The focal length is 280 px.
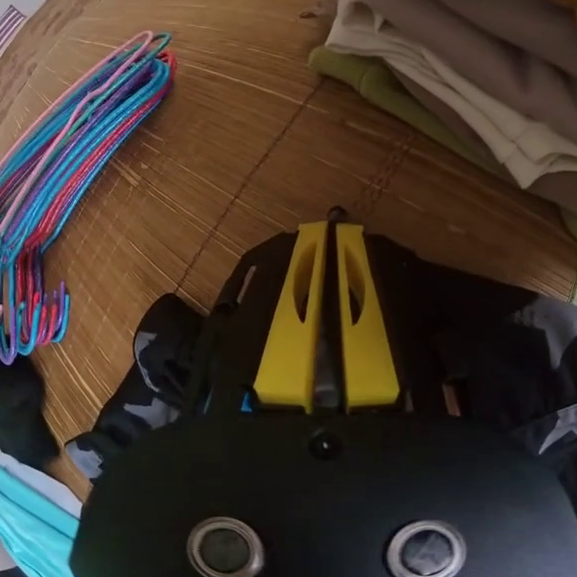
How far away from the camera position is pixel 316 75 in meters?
0.213

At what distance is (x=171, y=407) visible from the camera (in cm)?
21.4

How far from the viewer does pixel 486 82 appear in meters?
0.108

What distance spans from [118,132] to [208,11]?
225mm

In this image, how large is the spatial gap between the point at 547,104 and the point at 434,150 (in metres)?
0.098

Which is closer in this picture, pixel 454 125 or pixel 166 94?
pixel 454 125

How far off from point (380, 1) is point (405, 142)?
111 millimetres

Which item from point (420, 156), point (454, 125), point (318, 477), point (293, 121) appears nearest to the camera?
point (318, 477)

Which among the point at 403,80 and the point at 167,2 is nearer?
the point at 403,80

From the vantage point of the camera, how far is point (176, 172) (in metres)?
0.243

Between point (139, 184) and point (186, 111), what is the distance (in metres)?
0.089

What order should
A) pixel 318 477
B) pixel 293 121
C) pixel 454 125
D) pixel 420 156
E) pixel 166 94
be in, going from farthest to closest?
pixel 166 94
pixel 293 121
pixel 420 156
pixel 454 125
pixel 318 477

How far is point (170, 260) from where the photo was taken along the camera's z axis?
0.237m

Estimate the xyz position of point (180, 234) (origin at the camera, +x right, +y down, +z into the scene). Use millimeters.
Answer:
(-95, -43, 236)

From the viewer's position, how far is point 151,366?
0.193 meters

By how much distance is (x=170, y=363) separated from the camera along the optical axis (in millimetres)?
193

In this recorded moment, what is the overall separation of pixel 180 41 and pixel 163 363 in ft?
1.237

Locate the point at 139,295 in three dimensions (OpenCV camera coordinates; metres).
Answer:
(-0.135, 0.012, 0.243)

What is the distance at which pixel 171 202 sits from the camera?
24.2 centimetres

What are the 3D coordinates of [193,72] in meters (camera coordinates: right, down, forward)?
(-0.121, -0.234, 0.252)

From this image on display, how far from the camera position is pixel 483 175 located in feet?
0.566

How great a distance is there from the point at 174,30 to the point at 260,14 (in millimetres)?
138
